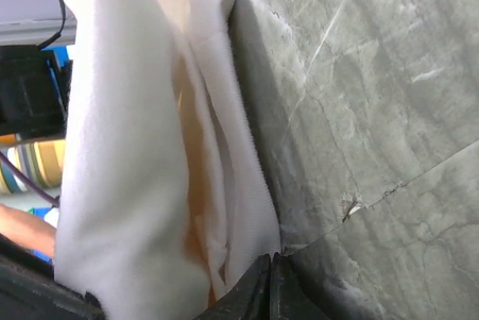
> tool tip to the white cloth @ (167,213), distance please
Options: 49 millimeters | 15 millimeters | 27 millimeters | 87 millimeters
49 millimeters
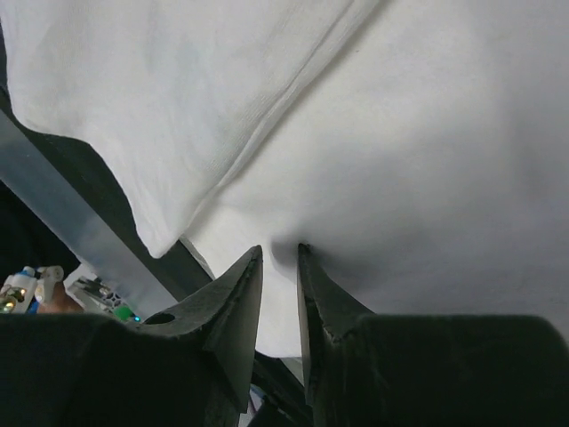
> tool tip to the white cloth @ (174,86), distance please
Options: 82 millimeters | 33 millimeters | 128 millimeters | 52 millimeters
82 millimeters
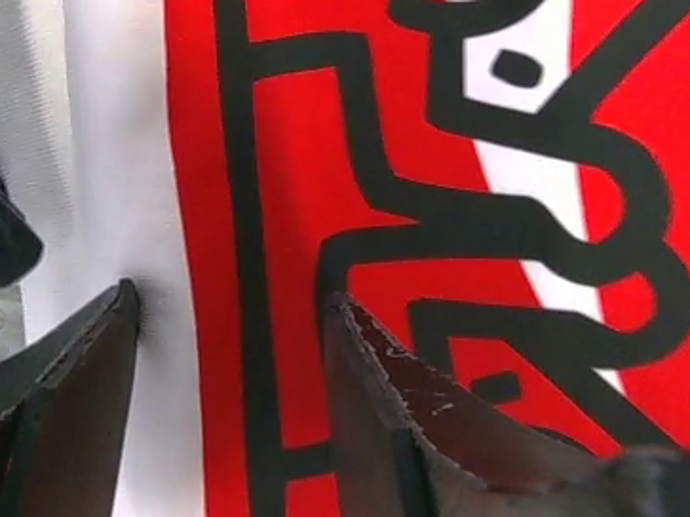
> tool tip to the cloth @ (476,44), distance please
Options: 39 millimeters | 70 millimeters
70 millimeters
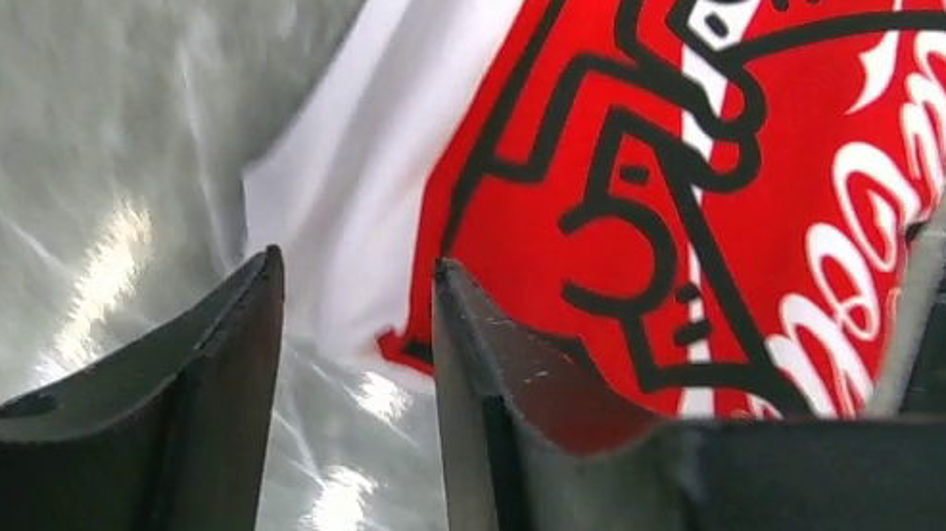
> tool tip to the cloth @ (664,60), distance please
Options: 151 millimeters | 93 millimeters
151 millimeters
